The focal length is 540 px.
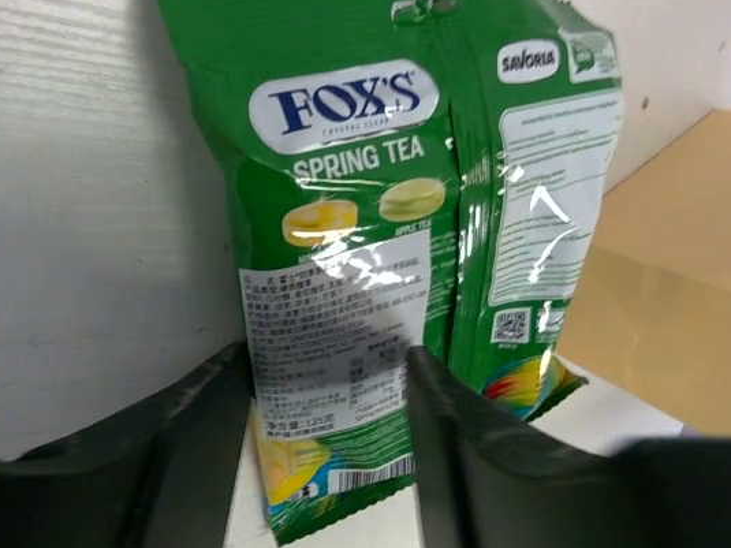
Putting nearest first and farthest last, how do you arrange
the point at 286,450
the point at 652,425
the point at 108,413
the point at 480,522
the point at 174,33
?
1. the point at 480,522
2. the point at 174,33
3. the point at 108,413
4. the point at 286,450
5. the point at 652,425

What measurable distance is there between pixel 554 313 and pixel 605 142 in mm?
54

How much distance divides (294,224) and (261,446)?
0.075 metres

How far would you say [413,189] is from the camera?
11.8cm

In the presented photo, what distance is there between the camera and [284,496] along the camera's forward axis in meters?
0.166

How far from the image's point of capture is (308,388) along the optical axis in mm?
138

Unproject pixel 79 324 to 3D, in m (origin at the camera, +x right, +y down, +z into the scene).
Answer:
(-0.064, 0.011, 0.116)

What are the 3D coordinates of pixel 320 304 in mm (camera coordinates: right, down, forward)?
(-11, 7, 124)

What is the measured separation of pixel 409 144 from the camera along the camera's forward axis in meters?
0.113

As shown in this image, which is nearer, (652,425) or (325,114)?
(325,114)

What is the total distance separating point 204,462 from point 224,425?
16mm

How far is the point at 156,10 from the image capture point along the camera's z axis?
0.104m

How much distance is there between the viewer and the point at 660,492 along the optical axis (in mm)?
33

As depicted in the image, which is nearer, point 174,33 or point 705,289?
point 174,33

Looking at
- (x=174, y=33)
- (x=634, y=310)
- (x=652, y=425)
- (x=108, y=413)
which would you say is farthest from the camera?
(x=652, y=425)

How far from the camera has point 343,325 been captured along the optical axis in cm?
13.1

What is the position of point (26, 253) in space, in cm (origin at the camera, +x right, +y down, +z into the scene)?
(-6.8, -0.4, 10.4)

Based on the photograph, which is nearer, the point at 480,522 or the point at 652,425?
the point at 480,522

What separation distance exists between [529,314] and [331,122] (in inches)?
3.65

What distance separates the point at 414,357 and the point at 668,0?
0.664ft

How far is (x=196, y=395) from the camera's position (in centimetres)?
9.9

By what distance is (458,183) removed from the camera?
0.124 meters
